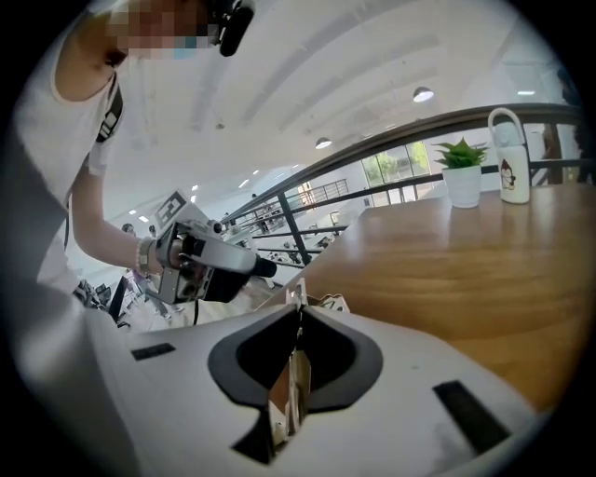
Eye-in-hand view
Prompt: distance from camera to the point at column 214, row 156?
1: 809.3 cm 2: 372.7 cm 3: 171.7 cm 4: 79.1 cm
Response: 2

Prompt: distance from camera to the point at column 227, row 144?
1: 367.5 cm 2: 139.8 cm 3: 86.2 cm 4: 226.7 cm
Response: 1

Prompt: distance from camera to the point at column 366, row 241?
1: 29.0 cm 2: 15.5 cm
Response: 1

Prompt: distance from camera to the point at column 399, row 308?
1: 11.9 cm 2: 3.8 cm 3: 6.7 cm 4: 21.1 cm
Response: 1

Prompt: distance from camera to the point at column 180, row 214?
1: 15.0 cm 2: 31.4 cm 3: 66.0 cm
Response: 1

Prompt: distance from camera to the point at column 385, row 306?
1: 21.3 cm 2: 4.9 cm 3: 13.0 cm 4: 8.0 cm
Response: 3

